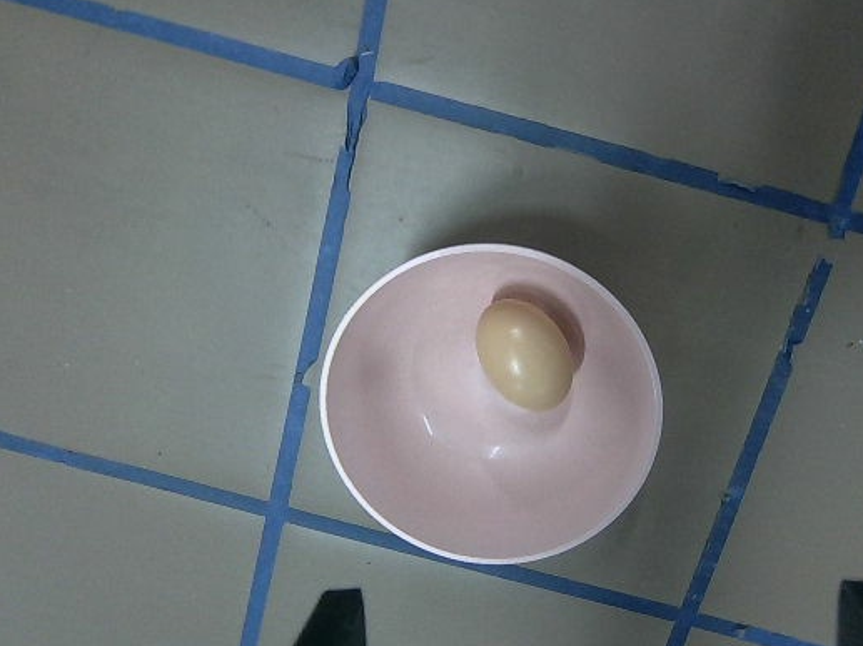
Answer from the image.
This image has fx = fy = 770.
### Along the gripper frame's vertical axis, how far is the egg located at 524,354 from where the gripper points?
2.2 centimetres up

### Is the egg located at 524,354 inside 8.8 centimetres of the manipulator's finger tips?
no

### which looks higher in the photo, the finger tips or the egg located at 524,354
the egg located at 524,354

